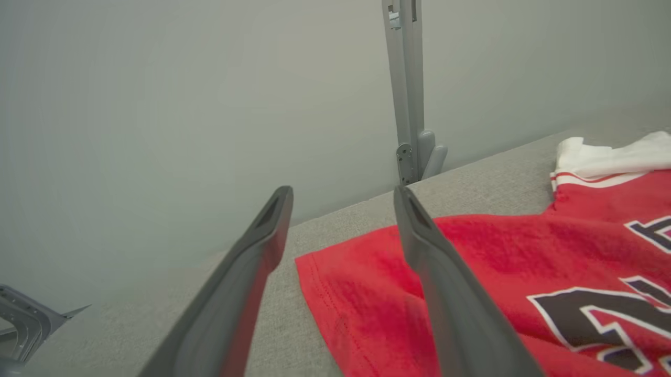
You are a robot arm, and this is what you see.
What's the z-distance of the surface at (264, 326) from the camera? I need it in centimeters. Use a full sentence.

In camera coordinates, the surface at (264, 326) has a depth of 17.6 cm.

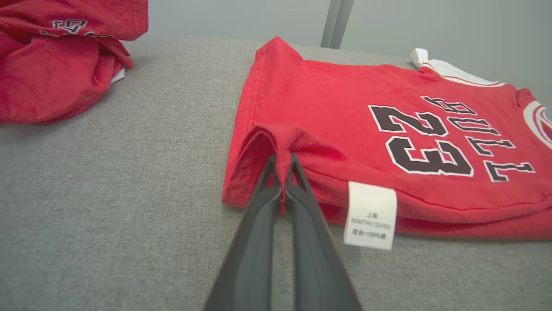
What's the z-distance of the surface at (406, 23) from the camera? I need it in centimeters. Use a full sentence.

In camera coordinates, the surface at (406, 23) has a depth of 64.3 cm.

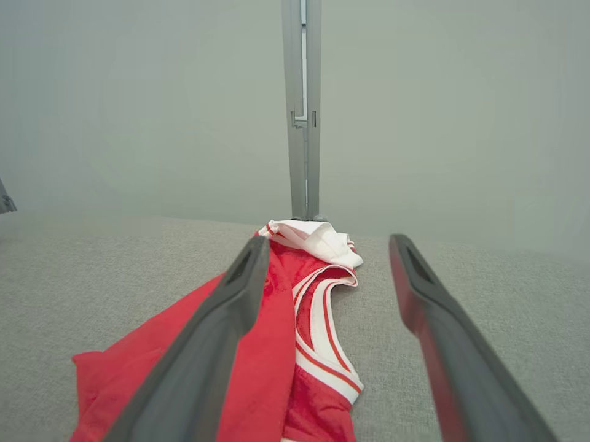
What's the z-distance of the surface at (485, 252) from the camera? I need it in centimeters. Use a full sentence.

In camera coordinates, the surface at (485, 252) has a depth of 39.9 cm.

